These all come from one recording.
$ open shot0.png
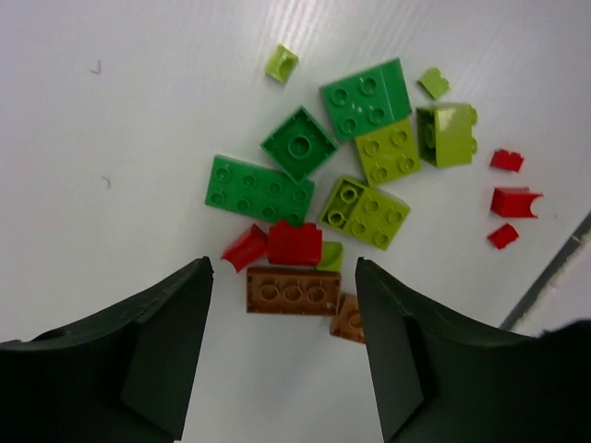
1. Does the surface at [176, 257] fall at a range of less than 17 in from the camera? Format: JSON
{"result": true}
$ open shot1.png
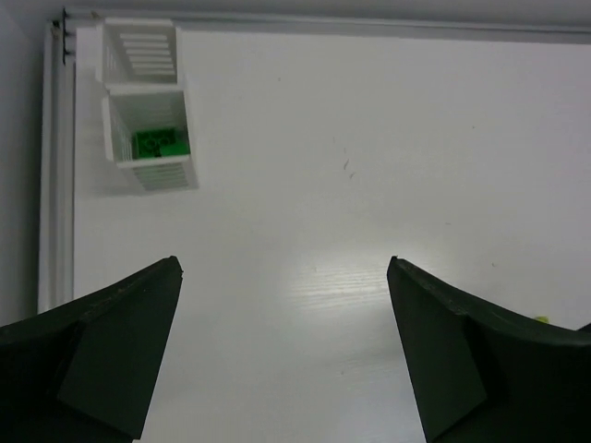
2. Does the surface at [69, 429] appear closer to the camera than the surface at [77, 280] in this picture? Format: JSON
{"result": true}
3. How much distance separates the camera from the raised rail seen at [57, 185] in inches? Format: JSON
{"result_in": 17.3}
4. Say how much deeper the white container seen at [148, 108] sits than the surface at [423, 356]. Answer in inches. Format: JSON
{"result_in": 11.4}
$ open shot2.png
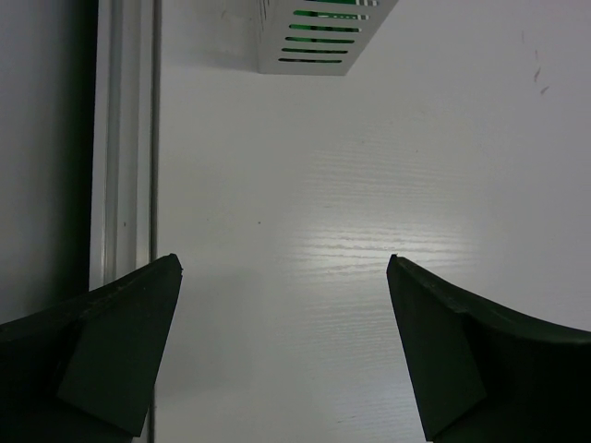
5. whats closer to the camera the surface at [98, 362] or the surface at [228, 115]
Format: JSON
{"result": "surface at [98, 362]"}
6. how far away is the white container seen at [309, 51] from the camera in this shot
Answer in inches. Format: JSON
{"result_in": 10.4}
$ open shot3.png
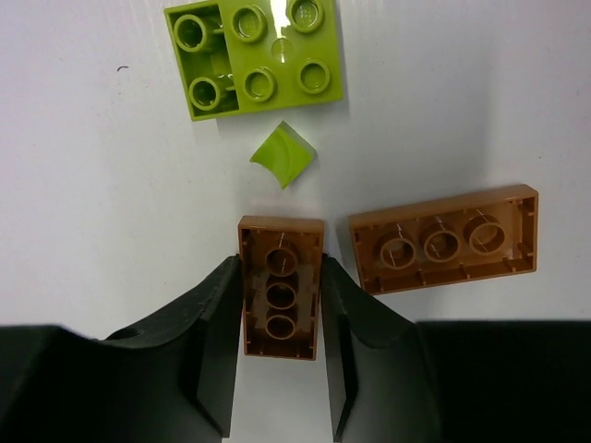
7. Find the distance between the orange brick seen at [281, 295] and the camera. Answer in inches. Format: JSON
{"result_in": 5.7}
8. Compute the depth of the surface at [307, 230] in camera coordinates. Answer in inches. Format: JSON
{"result_in": 5.2}
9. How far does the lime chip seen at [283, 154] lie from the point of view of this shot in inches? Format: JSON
{"result_in": 4.8}
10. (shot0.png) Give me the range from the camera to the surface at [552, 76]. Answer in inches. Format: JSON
{"result_in": 8.2}
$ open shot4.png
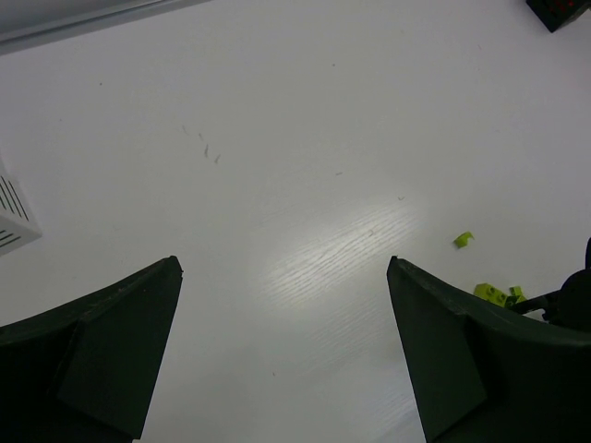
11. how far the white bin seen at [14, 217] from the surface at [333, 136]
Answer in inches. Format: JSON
{"result_in": 14.5}
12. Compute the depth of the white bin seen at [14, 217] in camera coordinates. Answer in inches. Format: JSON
{"result_in": 13.6}
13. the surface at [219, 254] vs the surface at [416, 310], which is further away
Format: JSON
{"result": "surface at [219, 254]"}
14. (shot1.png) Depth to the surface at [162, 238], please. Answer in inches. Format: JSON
{"result_in": 17.4}
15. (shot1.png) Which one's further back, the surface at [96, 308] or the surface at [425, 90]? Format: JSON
{"result": "surface at [425, 90]"}
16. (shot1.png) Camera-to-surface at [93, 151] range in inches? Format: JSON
{"result_in": 17.7}
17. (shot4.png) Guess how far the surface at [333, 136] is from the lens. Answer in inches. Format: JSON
{"result_in": 19.2}
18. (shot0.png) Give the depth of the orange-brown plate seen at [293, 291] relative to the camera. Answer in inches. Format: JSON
{"result_in": 9.8}
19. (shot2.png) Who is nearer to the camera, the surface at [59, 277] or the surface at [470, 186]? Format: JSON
{"result": "surface at [59, 277]"}
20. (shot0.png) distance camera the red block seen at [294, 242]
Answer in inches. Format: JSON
{"result_in": 8.4}
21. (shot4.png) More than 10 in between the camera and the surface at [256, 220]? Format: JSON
{"result": true}
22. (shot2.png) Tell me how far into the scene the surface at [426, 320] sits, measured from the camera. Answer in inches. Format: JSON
{"result_in": 4.3}
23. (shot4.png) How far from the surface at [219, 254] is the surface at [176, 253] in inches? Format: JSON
{"result_in": 1.9}
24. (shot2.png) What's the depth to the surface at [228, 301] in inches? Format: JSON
{"result_in": 10.3}
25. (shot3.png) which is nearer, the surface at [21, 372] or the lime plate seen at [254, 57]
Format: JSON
{"result": "surface at [21, 372]"}
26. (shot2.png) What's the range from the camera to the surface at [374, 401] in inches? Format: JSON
{"result_in": 10.9}
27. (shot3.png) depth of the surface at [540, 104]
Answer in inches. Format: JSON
{"result_in": 4.7}
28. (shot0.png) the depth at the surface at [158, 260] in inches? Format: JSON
{"result_in": 9.8}
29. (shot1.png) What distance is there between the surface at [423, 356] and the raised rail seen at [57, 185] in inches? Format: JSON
{"result_in": 18.8}
